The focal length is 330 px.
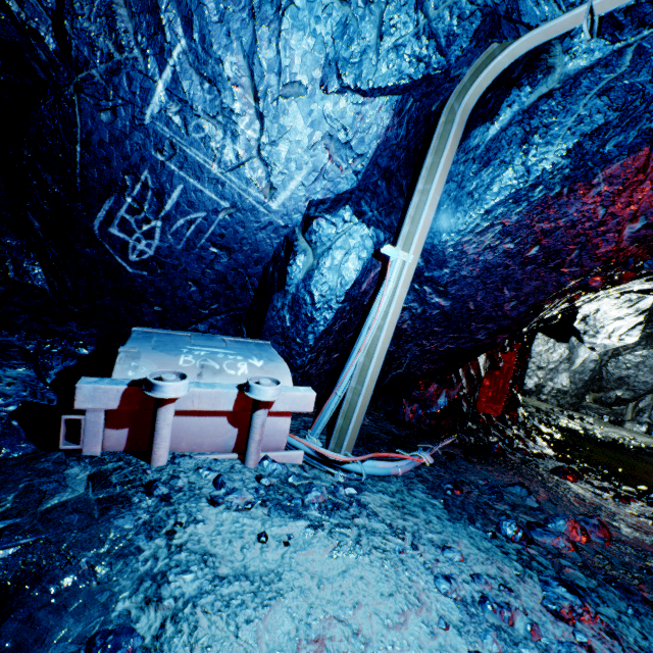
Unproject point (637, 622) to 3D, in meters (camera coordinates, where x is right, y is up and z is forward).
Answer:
(1.78, -1.70, 1.87)

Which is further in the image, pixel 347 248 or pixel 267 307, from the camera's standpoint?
pixel 267 307

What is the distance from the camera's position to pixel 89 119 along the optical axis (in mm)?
2559

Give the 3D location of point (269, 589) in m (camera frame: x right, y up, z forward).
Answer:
(-0.26, -1.18, 1.47)

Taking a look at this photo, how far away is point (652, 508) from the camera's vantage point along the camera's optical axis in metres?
4.29

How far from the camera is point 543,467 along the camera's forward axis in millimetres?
4730

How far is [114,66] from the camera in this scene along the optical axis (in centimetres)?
239

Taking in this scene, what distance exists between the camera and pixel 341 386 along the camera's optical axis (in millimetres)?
3117

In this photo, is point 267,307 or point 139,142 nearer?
point 139,142

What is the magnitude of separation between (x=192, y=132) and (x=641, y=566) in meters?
4.97

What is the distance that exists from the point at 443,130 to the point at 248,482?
325 cm

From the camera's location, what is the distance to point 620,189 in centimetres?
257

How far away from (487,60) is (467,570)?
12.1ft

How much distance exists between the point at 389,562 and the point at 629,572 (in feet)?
6.65

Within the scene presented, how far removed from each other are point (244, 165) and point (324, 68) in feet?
3.31

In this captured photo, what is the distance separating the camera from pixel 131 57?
2377 mm

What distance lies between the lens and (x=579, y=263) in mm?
3105

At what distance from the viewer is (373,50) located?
2516mm

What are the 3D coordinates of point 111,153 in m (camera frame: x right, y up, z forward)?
(-1.79, 1.44, 2.71)

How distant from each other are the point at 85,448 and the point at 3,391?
77 cm

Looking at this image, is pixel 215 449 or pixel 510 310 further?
pixel 510 310

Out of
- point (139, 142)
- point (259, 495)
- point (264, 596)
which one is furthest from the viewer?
point (139, 142)

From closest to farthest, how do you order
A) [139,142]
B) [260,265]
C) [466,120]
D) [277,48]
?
[277,48] < [139,142] < [466,120] < [260,265]
